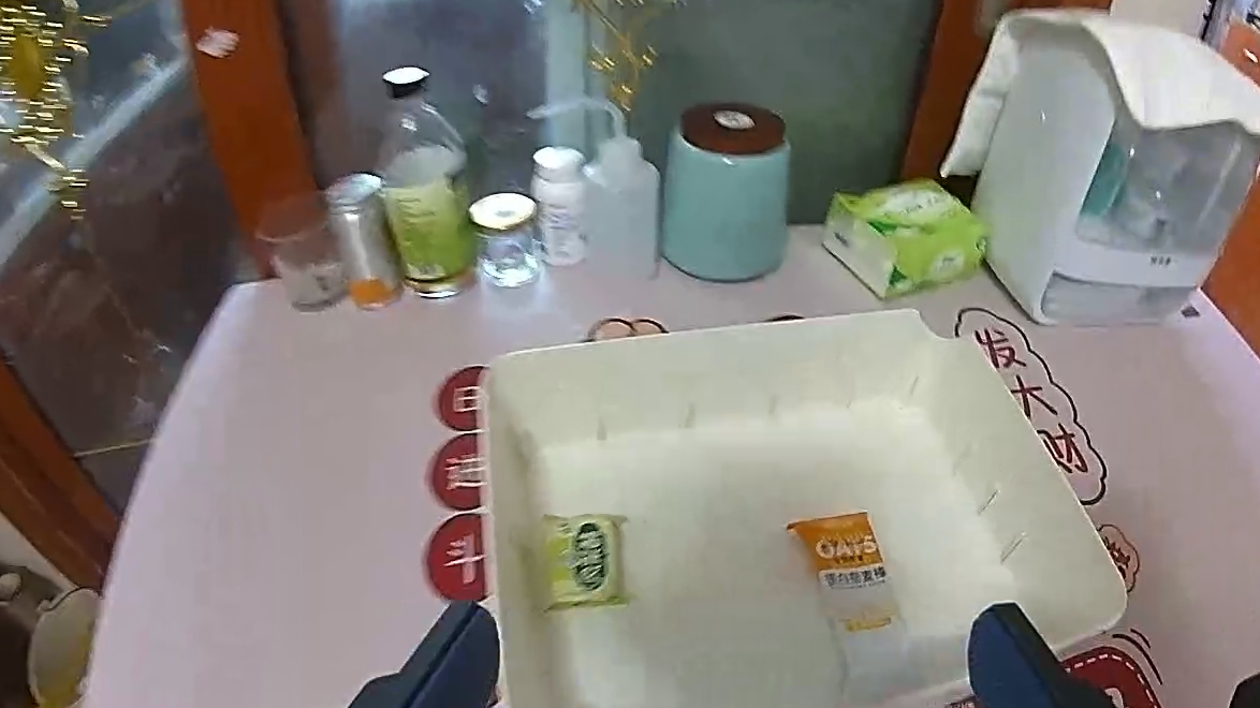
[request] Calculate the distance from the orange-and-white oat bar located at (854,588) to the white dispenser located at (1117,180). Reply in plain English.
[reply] Estimated: 418 mm.
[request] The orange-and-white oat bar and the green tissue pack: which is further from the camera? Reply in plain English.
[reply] The green tissue pack lies farther out.
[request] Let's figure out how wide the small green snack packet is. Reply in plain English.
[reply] I'd put it at 44 mm.
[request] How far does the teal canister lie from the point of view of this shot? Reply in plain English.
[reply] Somewhere near 504 mm.
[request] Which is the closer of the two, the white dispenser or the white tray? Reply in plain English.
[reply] The closer one is the white tray.
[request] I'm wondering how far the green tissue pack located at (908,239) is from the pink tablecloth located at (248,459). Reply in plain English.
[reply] Just about 571 mm.
